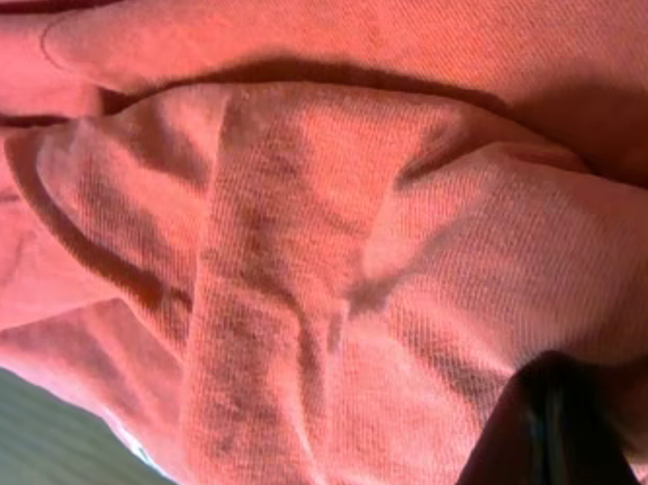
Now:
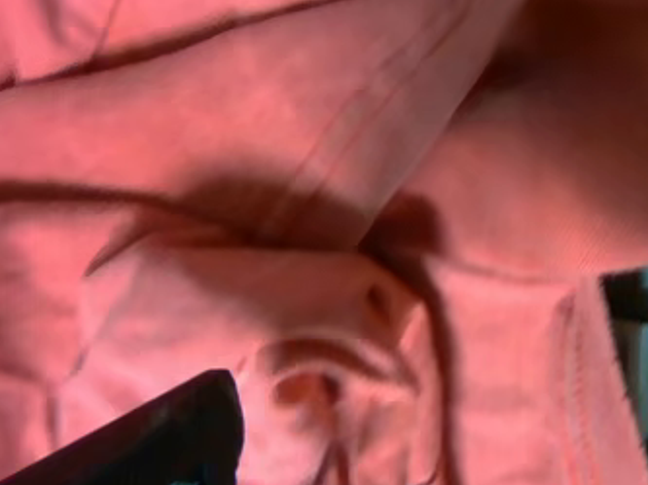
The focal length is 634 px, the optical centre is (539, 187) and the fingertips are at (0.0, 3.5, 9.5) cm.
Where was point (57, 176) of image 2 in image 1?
[355, 56]
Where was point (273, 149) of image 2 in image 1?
out of view
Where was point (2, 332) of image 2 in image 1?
[267, 238]
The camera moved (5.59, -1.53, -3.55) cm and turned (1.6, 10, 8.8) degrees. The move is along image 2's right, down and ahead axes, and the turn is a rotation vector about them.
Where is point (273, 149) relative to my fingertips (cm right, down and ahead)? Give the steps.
Same point in image 1: out of view, so can't triangulate
Estimated depth: about 12.7 cm
Right of the camera = (x - centre x) * depth / focal length = (273 - 539) * 12.7 / 634 = -5.3 cm
Down from the camera = (y - centre y) * depth / focal length = (149 - 187) * 12.7 / 634 = -0.8 cm
From the fingertips = (right, down, depth) - fingertips = (-5.3, -0.8, 12.7) - (0.0, 3.5, 9.5) = (-5.3, -4.3, 3.2) cm
Would the fingertips close on that exact spot? no
